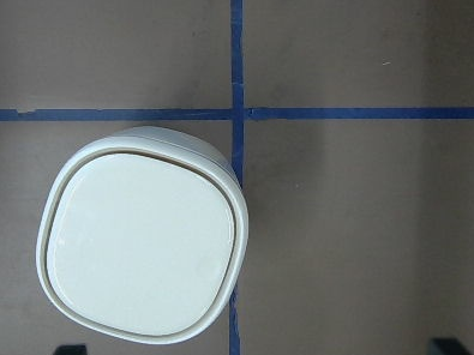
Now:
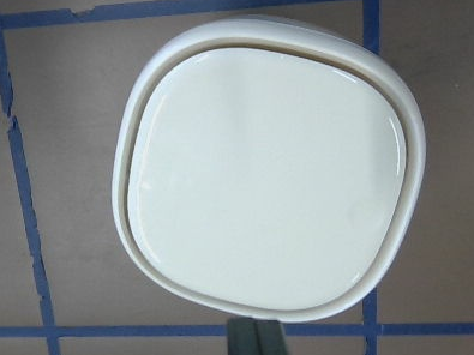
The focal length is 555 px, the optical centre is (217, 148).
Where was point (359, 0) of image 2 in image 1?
[230, 121]
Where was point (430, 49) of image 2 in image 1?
[278, 159]
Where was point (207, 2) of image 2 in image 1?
[121, 114]
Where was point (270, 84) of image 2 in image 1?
[149, 180]
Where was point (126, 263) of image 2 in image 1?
[41, 312]
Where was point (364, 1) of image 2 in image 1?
[233, 122]
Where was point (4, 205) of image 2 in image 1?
out of view
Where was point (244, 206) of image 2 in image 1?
[128, 260]
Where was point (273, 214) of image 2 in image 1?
[147, 266]
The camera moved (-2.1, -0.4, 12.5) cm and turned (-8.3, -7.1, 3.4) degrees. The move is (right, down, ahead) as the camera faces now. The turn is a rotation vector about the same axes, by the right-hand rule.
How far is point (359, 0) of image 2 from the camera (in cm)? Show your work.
In image 1: (230, 121)
Lens distortion: small
With the camera's turn undone = (230, 121) rotated by (8.3, 7.1, -3.4) degrees = (296, 36)
Disparity in x = 296 − 359 = -63 px
Pixels from centre = 296 − 217 = 79 px
Depth = (focal length × move right − pixels from centre × move ahead) / disparity = (555 × (-2.1) − 79 × 12.5) / (-63) = (-1165.5 − 987.5) / (-63) = -2153 / (-63) = 34.2 cm
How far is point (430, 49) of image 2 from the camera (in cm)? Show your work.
In image 1: (278, 159)
Lens distortion: small
With the camera's turn undone = (278, 159) rotated by (8.3, 7.1, -3.4) degrees = (348, 72)
Disparity in x = 348 − 430 = -82 px
Pixels from centre = 348 − 217 = 131 px
Depth = (focal length × move right − pixels from centre × move ahead) / disparity = (555 × (-2.1) − 131 × 12.5) / (-82) = (-1165.5 − 1637.5) / (-82) = -2803 / (-82) = 34.2 cm
